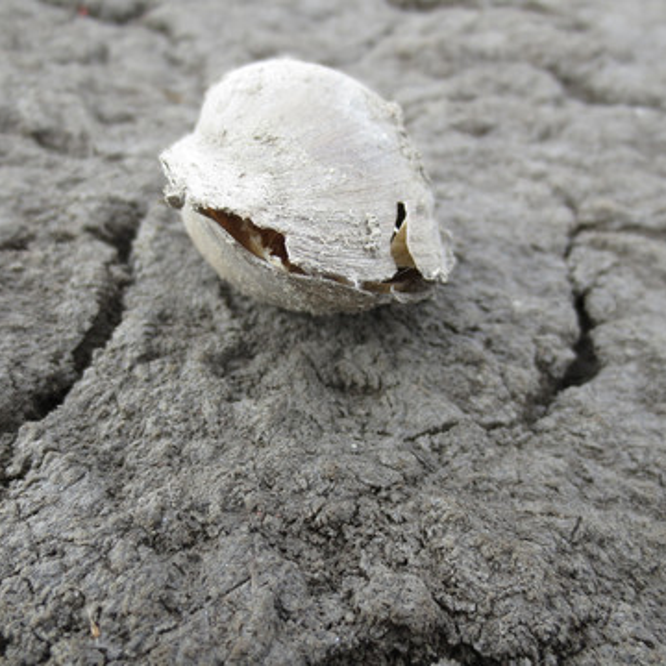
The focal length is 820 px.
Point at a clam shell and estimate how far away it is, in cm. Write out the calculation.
Position in the image: (308, 193)
Opposite edges: (204, 111), (430, 285)
Span in the image = sqrt((430 - 204)^2 + (285 - 111)^2) = 285 px
Actual span ≈ 4.0 cm
Distance = focal length * actual span / span in the image = 820 * 4.0 / 285 = 11.5 cm
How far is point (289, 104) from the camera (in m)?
0.119
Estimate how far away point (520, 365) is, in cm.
13.1
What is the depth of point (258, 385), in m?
0.124
